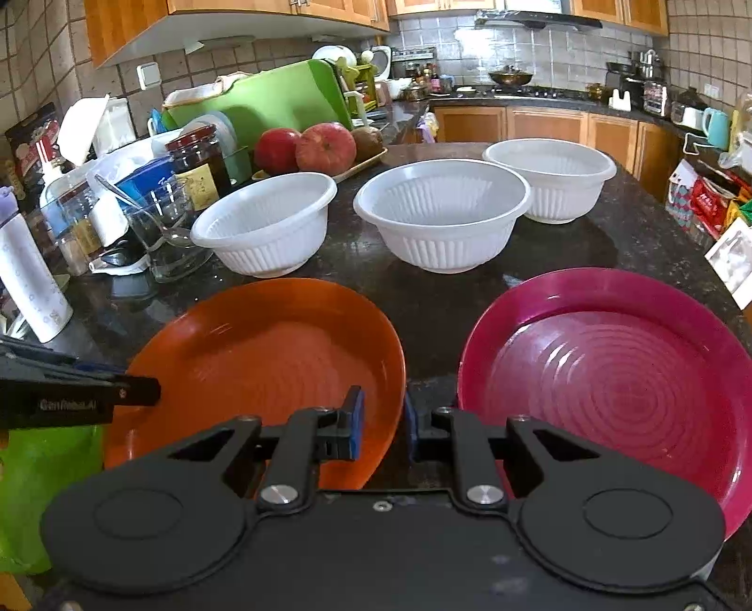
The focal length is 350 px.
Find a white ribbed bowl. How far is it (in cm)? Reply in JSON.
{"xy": [445, 215], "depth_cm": 29.4}
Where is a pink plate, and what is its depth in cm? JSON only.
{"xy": [614, 357], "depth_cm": 17.0}
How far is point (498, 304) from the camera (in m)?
0.189
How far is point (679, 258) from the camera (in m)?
0.236
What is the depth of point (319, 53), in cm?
149.7
